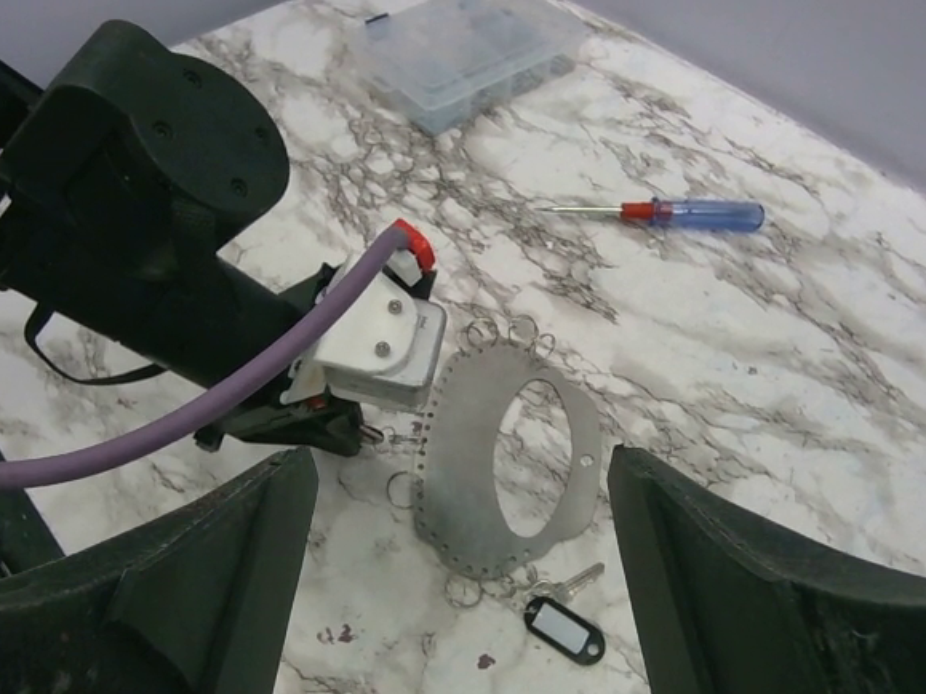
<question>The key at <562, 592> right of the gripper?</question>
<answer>yes</answer>
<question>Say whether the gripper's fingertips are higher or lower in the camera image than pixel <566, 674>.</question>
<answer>The gripper's fingertips are higher in the camera image.</answer>
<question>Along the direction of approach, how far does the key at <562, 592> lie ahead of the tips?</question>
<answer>About 6.1 centimeters along the axis.</answer>
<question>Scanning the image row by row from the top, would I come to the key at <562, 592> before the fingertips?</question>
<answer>No.</answer>
